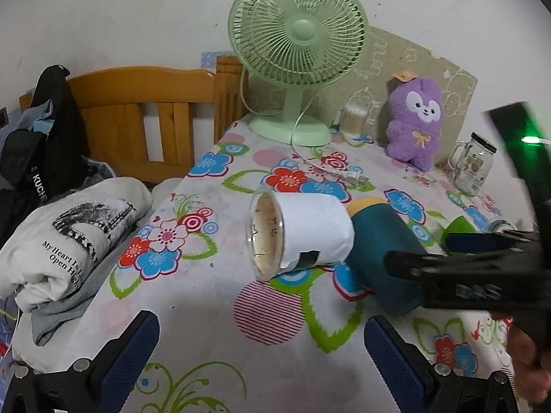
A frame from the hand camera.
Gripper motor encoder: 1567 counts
Work out how far the white cup at (300,235) is from the camera's viewpoint. In metres, please. A rough figure will do. -> The white cup at (300,235) sits about 0.18 m away.
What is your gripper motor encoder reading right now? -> 1567 counts.
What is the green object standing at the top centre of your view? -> It is an electric fan.
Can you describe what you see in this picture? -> A table with a patterned cloth holds several household items, with a wooden bed frame and a pile of clothes to the left and black gripper parts in the foreground.
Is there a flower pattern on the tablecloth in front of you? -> Yes, there is.
How wide is the white cup at (300,235) from the gripper's point of view, in metres? A rough figure will do. -> Just about 0.06 m.
